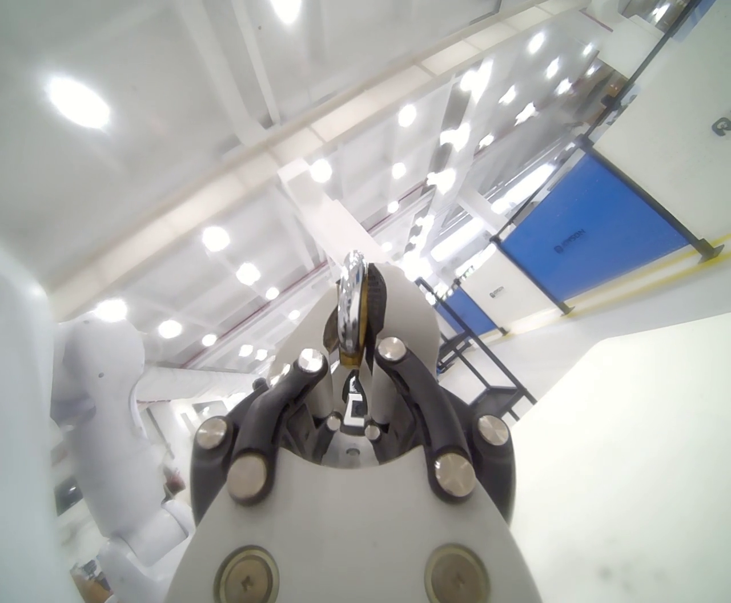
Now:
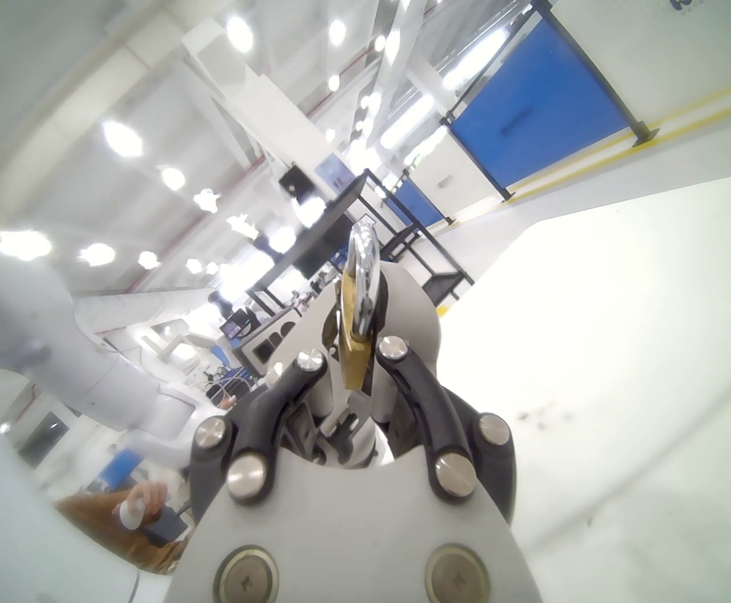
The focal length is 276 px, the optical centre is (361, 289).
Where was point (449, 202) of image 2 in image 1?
[502, 313]
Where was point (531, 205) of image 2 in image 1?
[594, 321]
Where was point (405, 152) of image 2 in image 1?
[456, 264]
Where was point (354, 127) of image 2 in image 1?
[409, 241]
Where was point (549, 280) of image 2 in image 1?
[628, 407]
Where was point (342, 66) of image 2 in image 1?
[401, 195]
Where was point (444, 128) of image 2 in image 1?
[494, 245]
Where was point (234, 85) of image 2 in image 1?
[312, 206]
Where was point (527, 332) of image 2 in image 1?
[607, 469]
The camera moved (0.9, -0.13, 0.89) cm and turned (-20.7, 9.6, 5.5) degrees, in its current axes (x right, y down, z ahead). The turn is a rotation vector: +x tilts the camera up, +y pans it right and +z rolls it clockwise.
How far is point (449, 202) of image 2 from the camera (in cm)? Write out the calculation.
Match in image 1: (502, 313)
Lens distortion: small
Corrected for the turn = (502, 313) rotated by (20.7, -9.6, -5.5) degrees = (449, 202)
Disparity in x = 449 - 449 = 0 px, too small to triangulate
Depth by eye ≈ 380.4 cm
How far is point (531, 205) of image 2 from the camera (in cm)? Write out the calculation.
Match in image 1: (594, 321)
Lens distortion: too large to triangulate
Depth by eye ≈ 239.2 cm
